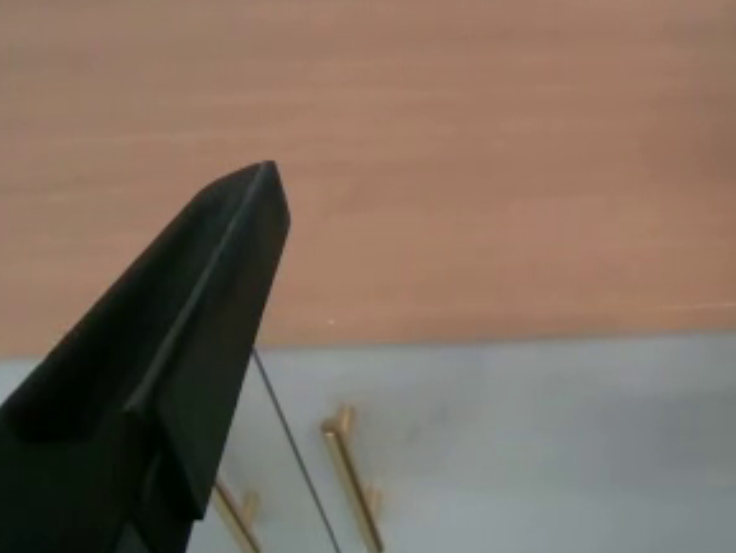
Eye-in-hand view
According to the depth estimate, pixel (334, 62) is 58.5cm from the camera.
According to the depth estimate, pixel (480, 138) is 50.5cm from the camera.
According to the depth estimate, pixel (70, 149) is 55.8cm from the camera.
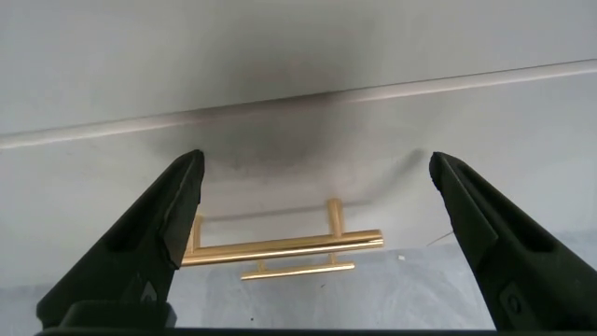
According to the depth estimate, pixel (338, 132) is 15.0cm from the camera.
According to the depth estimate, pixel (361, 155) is 16.8cm from the camera.
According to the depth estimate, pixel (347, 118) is 14.2cm from the camera.
